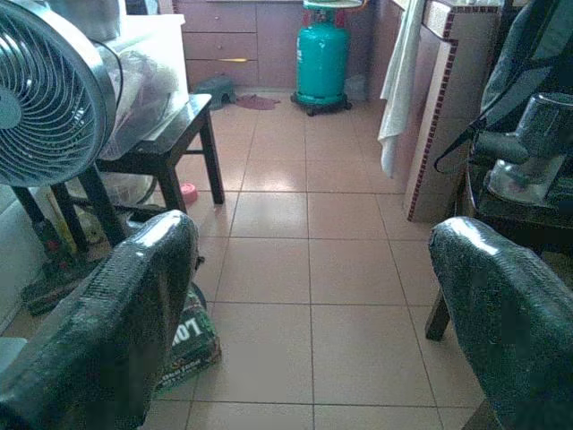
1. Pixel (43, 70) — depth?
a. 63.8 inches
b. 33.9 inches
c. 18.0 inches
c
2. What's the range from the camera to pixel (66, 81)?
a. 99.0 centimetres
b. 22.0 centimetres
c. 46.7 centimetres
c
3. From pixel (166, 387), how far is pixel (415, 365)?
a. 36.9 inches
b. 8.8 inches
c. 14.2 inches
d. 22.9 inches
d
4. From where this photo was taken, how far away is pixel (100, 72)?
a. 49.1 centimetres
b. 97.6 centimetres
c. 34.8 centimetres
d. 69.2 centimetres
a
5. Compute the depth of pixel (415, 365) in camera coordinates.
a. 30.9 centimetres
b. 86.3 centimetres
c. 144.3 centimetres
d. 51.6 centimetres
b
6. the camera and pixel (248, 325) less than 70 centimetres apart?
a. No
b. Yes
a
